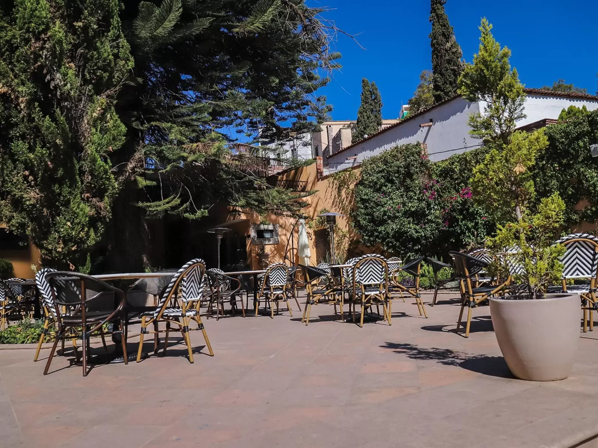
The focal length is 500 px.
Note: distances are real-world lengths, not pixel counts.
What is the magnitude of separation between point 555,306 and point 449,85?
67.0 feet

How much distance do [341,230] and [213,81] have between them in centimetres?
728

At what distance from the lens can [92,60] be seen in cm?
750

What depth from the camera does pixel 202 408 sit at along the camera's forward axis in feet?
10.4

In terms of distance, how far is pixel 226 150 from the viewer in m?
11.7

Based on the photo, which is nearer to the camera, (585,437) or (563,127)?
(585,437)

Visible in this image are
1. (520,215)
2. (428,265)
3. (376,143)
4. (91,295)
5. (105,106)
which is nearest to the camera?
(520,215)

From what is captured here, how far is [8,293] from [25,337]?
160 cm

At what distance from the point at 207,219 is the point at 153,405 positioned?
17.9 m

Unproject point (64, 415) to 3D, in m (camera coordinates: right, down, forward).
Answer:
(-1.48, 1.21, 3.17)

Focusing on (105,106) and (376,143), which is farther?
(376,143)

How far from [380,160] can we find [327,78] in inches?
136

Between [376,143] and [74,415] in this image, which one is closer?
[74,415]

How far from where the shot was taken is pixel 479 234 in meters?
13.0

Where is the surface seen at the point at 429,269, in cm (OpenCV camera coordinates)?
(350, 122, 1322)

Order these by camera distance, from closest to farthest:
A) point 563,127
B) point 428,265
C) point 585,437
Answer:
1. point 585,437
2. point 563,127
3. point 428,265

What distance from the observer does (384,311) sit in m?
6.81

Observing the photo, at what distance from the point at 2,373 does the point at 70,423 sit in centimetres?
215

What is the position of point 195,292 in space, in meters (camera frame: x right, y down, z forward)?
(-1.03, 0.68, 4.97)

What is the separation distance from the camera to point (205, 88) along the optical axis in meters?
11.7

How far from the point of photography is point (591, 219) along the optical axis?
35.6ft

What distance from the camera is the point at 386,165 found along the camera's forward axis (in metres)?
15.4

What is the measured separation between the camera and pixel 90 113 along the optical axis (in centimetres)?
735
